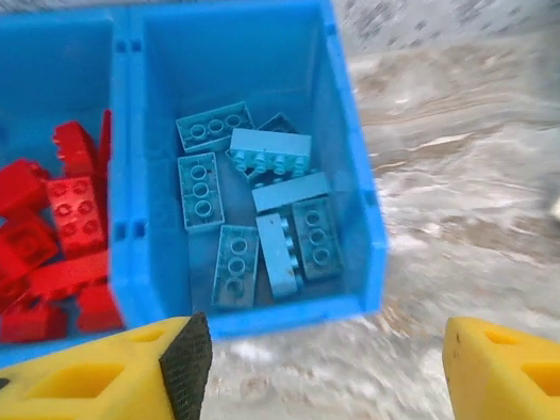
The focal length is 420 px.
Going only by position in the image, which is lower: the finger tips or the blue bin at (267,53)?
In the image, the finger tips appear lower than the blue bin at (267,53).
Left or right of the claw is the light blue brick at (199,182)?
Should be left.
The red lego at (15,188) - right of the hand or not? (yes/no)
no
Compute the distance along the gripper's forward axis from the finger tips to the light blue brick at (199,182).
Looks like 24.9 cm.
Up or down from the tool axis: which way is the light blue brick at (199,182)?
It's down in the gripper's frame.
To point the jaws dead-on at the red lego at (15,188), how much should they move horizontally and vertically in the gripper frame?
Go 24.2 cm left and 7.2 cm down.
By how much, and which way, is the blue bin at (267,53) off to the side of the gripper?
4.7 cm left, approximately.
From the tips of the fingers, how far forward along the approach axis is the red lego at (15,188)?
Approximately 22.0 cm.
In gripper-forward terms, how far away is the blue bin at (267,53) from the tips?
30.0 cm along the approach axis.
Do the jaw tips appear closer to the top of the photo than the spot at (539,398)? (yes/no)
Yes.
